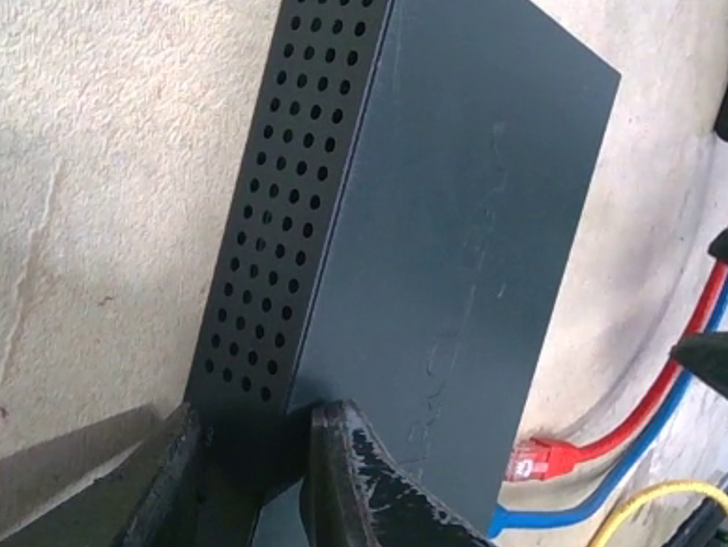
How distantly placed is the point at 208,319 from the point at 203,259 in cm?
1.1

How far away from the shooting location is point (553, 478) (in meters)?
0.326

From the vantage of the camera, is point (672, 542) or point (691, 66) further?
point (672, 542)

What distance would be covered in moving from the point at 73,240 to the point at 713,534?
55.1 cm

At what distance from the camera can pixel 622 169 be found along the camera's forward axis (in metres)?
0.296

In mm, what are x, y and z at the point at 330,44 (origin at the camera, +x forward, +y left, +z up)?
(140, 6, 40)

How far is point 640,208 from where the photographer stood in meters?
0.324

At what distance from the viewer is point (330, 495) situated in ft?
0.356

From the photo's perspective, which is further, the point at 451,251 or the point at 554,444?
the point at 554,444

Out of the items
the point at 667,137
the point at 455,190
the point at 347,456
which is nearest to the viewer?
the point at 347,456

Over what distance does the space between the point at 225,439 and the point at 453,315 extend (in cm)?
5.8

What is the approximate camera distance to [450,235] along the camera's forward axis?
16.6cm

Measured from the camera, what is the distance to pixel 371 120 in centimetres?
13.8

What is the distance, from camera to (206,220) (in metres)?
0.146

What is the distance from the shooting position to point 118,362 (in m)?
0.139

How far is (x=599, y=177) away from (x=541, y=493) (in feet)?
0.414

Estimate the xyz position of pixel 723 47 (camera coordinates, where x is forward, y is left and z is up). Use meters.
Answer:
(0.349, -0.151, 0.095)

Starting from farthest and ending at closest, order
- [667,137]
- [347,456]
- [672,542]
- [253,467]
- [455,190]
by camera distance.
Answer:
[672,542], [667,137], [455,190], [253,467], [347,456]

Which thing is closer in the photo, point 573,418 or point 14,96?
point 14,96

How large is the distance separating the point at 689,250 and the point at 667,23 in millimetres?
132

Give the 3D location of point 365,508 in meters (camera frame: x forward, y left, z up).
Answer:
(0.093, 0.000, -0.027)

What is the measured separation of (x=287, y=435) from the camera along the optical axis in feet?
0.466

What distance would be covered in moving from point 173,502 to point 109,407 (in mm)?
42
